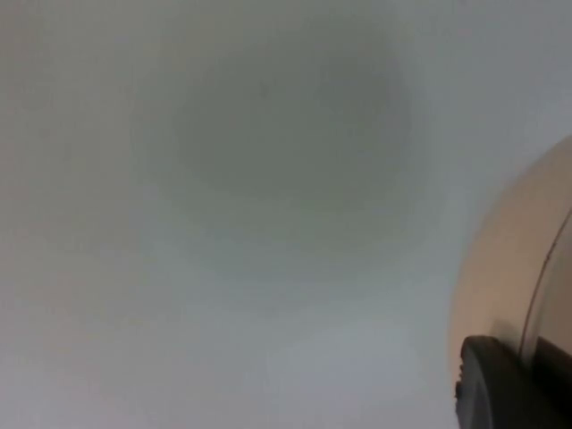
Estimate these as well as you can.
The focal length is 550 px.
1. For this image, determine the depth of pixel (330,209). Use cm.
32.0
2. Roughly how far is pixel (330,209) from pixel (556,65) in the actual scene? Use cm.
16.6
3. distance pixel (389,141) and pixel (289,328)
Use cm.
12.5
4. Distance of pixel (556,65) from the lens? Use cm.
33.9
